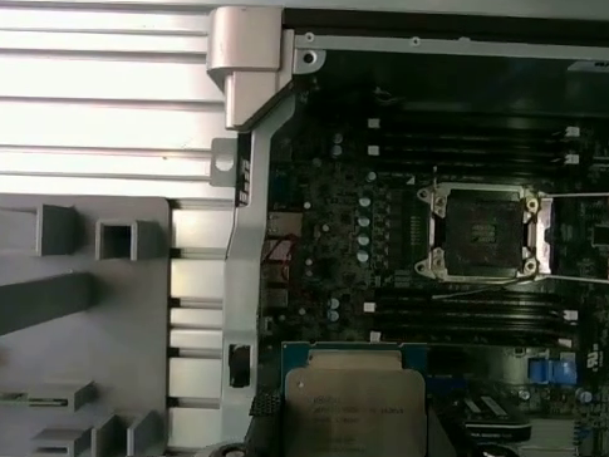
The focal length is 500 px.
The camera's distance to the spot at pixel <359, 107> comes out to 14 inches.
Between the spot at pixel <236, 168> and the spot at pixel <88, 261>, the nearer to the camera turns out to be the spot at pixel <236, 168>.
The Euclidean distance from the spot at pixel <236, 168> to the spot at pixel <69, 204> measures 9 inches.
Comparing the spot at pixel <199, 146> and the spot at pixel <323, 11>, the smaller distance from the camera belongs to the spot at pixel <323, 11>.
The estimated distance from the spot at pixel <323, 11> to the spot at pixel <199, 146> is 8 inches.
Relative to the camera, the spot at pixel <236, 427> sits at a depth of 9 inches.
